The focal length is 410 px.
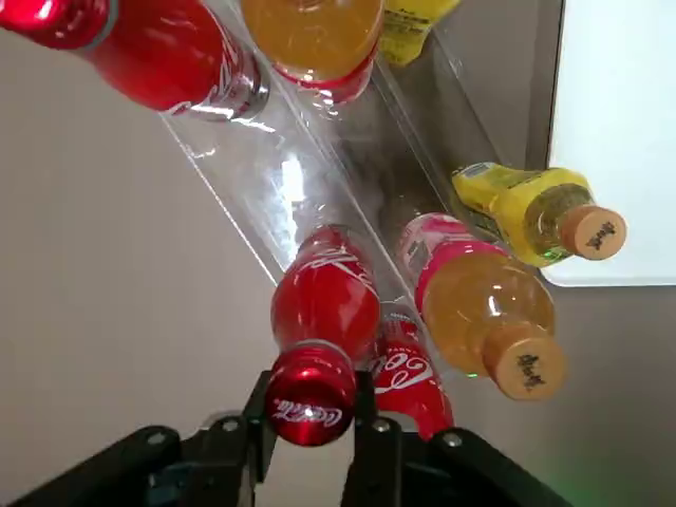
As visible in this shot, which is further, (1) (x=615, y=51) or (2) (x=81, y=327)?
(2) (x=81, y=327)

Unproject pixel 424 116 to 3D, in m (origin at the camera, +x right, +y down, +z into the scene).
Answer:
(0.086, -0.146, 0.418)

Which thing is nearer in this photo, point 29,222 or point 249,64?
point 249,64

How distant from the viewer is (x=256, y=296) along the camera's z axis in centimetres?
47.1

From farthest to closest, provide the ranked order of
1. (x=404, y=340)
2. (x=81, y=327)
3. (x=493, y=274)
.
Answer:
(x=81, y=327)
(x=404, y=340)
(x=493, y=274)

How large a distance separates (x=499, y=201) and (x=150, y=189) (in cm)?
35.3

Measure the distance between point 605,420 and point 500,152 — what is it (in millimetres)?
361

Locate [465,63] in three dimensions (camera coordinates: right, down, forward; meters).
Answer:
(0.125, -0.195, 0.405)

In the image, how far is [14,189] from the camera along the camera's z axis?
0.444 m

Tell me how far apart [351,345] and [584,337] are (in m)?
0.425

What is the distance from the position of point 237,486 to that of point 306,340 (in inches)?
2.31

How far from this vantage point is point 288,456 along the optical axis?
529 mm

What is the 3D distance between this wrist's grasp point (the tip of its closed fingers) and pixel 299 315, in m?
0.032

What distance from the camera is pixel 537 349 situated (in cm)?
17.2

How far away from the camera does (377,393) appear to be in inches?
8.13

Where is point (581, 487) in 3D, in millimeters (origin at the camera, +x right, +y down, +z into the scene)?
(316, 298, 530)

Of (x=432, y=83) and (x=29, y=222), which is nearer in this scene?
(x=432, y=83)

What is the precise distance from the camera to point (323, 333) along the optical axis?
15.9cm

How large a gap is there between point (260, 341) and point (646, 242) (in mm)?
448

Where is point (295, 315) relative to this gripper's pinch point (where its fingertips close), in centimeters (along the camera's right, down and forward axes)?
(-1.0, -2.7, 1.4)

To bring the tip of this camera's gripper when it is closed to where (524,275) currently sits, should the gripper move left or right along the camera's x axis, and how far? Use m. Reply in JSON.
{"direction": "right", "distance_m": 0.107}

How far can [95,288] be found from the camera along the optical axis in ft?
1.550

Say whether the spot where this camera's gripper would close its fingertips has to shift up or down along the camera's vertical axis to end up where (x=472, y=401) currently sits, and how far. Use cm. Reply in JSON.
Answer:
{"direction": "down", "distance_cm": 12.5}

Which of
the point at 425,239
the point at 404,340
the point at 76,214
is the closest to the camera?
the point at 404,340

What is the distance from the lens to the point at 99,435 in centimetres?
52.4

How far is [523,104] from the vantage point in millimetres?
413

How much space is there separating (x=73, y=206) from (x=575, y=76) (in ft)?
1.783
